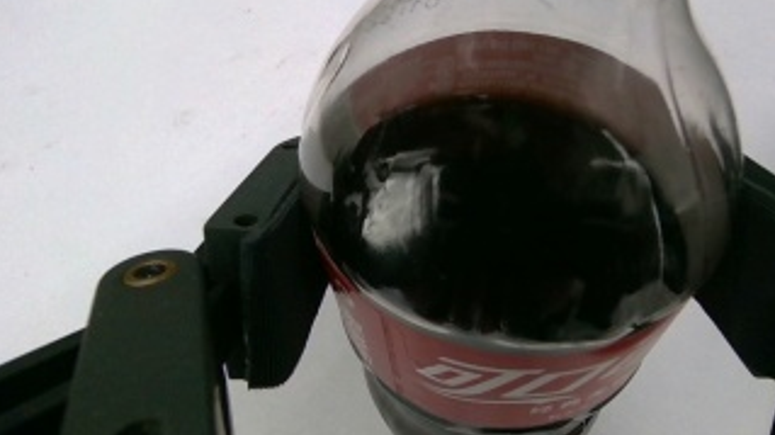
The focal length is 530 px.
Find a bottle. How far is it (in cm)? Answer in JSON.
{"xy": [521, 149], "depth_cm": 6.7}
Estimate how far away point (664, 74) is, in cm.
6.8
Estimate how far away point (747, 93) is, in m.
0.288
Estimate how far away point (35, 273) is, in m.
0.204
